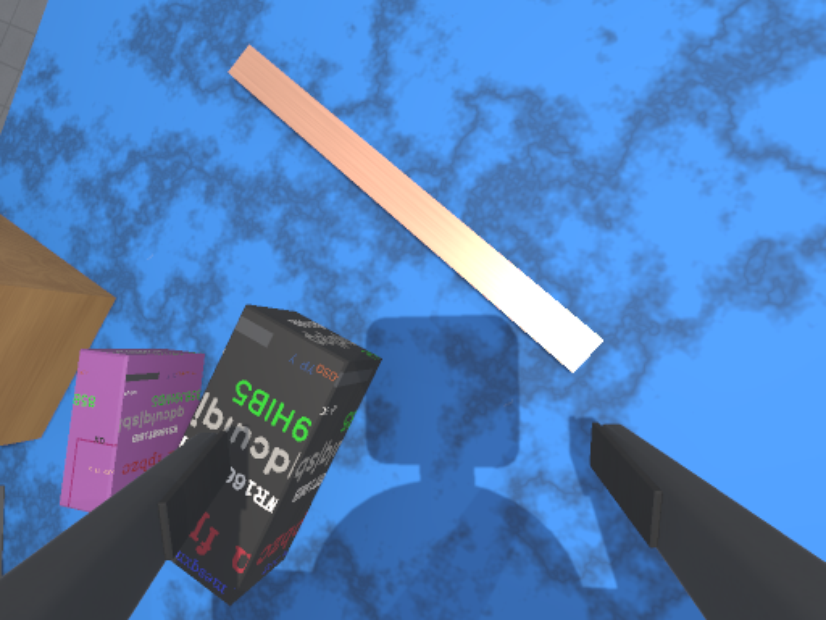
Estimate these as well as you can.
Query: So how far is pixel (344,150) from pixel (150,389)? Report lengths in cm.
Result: 10.8 cm.
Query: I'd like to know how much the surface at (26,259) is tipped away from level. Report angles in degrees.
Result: 90 deg.
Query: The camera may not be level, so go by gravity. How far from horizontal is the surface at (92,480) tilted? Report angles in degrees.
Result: 0 deg.
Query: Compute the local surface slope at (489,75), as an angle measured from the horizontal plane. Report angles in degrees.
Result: 0 deg.
